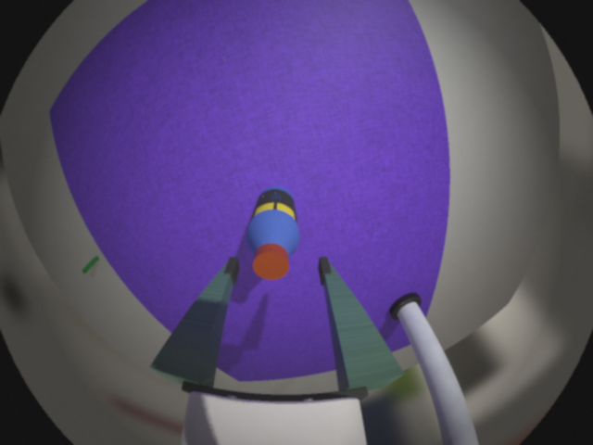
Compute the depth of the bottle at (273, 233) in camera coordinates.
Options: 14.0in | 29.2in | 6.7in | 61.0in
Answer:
6.7in
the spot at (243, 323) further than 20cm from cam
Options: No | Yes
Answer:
Yes
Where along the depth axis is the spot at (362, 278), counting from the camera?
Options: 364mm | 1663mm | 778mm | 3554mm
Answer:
364mm
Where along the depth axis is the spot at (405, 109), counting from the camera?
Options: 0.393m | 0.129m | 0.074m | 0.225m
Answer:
0.225m
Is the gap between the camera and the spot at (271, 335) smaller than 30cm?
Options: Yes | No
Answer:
No
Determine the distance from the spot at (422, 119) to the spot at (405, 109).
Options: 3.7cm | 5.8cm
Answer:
3.7cm
